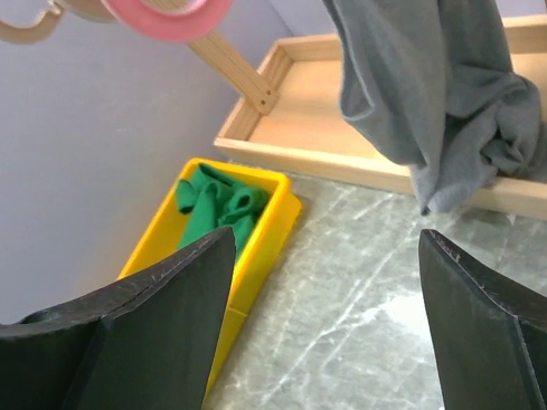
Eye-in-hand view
if the hand moves 30 centimetres straight ahead, does it still fall short of the curved hook at [190, 22]
1) Yes
2) No
2)
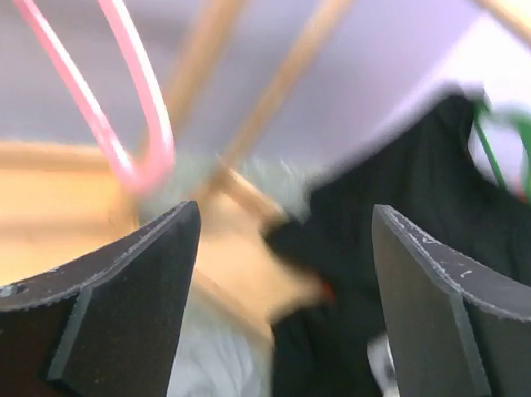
if the hand moves 7 centimetres straight ahead, does it still fall short of the curved hook at [140, 180]
1) No
2) Yes
2)
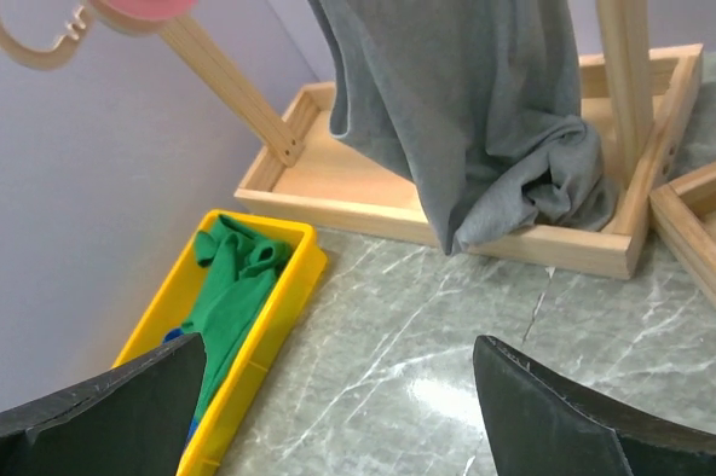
if the hand moves 20 centimetres straight ahead, does it still fall short of the curved hook at [48, 59]
1) Yes
2) No
1)
